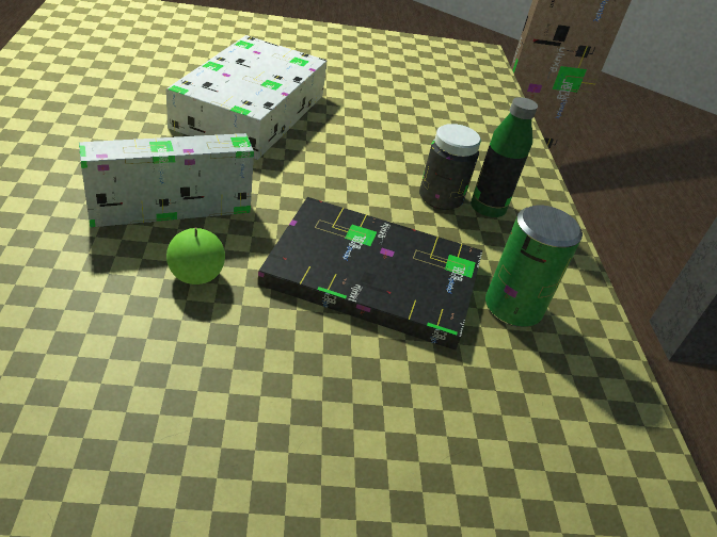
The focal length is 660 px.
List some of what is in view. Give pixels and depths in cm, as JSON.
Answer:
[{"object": "can", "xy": [532, 264], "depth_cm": 66.3}, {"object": "box", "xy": [247, 93], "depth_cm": 89.6}, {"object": "book", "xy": [375, 271], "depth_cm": 72.4}]

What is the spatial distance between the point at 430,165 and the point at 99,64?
56.4 centimetres

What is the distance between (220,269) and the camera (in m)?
0.682

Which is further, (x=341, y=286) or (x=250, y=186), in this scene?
(x=250, y=186)

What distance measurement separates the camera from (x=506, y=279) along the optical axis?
27.32 inches

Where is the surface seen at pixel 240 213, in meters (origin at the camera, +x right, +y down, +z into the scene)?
(-0.143, -0.067, 0.796)

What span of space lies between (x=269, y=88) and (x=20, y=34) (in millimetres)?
469

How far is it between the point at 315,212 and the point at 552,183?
0.377m

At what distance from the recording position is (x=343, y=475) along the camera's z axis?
554mm

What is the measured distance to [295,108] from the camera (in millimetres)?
952

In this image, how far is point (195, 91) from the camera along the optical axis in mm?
879

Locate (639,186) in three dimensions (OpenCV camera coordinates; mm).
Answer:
(1060, -308, 2523)

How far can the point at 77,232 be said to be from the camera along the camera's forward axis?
2.378 feet

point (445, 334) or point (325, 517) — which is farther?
point (445, 334)

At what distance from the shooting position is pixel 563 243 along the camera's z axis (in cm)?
64.5

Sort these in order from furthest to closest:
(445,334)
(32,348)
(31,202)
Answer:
1. (31,202)
2. (445,334)
3. (32,348)

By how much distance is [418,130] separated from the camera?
1017mm

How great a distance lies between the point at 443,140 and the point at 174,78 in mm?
470
